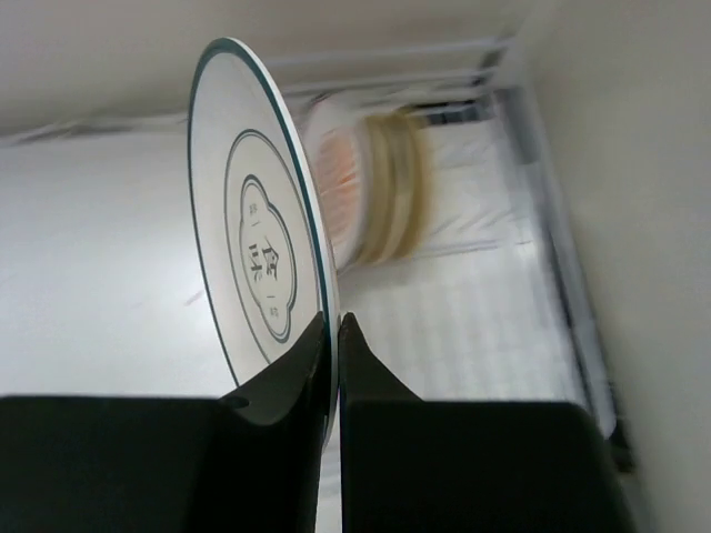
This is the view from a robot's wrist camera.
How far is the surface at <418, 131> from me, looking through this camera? 400 mm
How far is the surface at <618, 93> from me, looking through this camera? 421 mm
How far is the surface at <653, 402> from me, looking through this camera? 450 mm
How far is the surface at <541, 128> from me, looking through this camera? 558 mm
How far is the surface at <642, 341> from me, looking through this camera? 451 mm
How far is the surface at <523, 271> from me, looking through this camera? 521 mm
